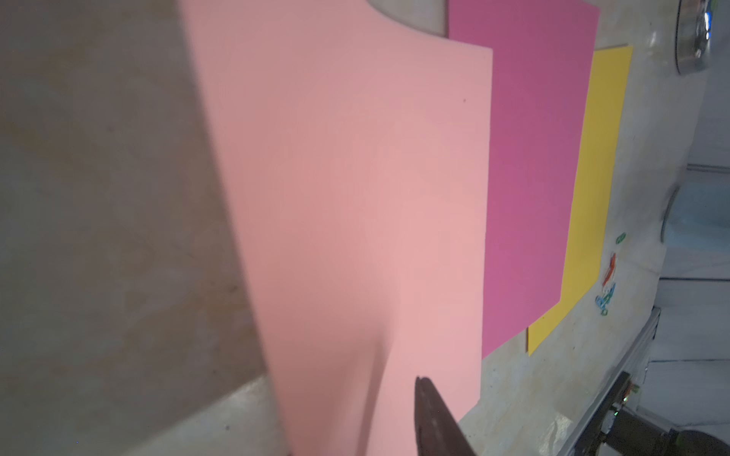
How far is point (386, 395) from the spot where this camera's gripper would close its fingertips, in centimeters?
4.2

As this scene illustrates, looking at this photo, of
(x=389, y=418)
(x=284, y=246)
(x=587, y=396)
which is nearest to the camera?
(x=284, y=246)

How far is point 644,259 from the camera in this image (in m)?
0.392

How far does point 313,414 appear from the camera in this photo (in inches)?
4.21

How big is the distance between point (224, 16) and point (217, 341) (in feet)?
0.279

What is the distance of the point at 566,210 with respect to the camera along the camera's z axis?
0.198 meters

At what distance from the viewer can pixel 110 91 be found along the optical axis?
0.057 metres

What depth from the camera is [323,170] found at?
85 millimetres

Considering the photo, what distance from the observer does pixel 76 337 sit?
63mm

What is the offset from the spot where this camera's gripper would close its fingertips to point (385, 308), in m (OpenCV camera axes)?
(0.005, -0.022, 0.020)

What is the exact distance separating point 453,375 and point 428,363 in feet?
0.095

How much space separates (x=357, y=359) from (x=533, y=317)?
163 mm

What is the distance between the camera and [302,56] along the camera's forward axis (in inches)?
2.91

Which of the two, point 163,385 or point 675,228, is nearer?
point 163,385

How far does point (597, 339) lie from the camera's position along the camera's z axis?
33.5cm

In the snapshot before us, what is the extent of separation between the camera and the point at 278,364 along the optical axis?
0.094 metres

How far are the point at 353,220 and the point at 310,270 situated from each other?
2.3 centimetres

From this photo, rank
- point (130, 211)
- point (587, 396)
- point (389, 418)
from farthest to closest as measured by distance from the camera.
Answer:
point (587, 396) > point (389, 418) > point (130, 211)

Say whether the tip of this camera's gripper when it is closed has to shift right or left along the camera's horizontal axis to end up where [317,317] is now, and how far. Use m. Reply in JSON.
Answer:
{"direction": "left", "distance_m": 0.022}

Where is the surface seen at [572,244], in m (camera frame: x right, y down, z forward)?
(0.170, 0.002, 0.219)

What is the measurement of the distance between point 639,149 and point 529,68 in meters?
0.237

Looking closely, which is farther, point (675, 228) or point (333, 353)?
point (675, 228)

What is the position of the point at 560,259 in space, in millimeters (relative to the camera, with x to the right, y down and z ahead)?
(155, 13, 211)

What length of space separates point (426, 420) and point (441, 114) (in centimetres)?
10.7

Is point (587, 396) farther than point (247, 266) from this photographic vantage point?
Yes

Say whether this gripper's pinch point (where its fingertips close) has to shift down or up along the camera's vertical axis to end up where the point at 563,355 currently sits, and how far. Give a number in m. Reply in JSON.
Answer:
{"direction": "down", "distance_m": 0.063}

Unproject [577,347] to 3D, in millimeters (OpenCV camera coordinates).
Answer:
(234, 114, 294)
